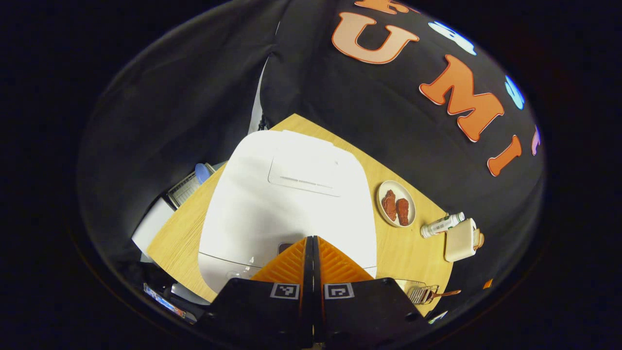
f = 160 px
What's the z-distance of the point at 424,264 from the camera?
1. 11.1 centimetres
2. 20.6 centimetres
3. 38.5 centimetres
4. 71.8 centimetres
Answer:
3. 38.5 centimetres
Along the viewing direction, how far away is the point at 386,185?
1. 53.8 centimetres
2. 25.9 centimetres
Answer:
1. 53.8 centimetres
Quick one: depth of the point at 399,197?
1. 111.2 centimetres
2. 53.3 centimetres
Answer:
2. 53.3 centimetres
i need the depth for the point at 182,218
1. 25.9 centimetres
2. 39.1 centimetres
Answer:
1. 25.9 centimetres
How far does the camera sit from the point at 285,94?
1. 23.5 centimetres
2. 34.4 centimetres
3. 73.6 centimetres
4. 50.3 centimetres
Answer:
3. 73.6 centimetres
